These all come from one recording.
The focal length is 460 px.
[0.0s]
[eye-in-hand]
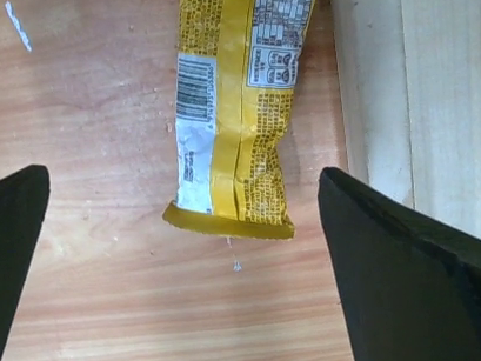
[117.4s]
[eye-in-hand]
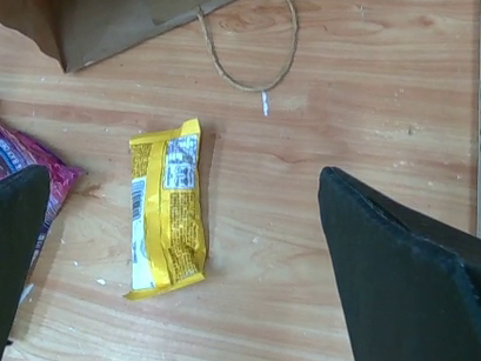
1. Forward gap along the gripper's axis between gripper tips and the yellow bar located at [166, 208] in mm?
81
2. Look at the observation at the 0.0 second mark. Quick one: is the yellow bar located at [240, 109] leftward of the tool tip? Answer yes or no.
no
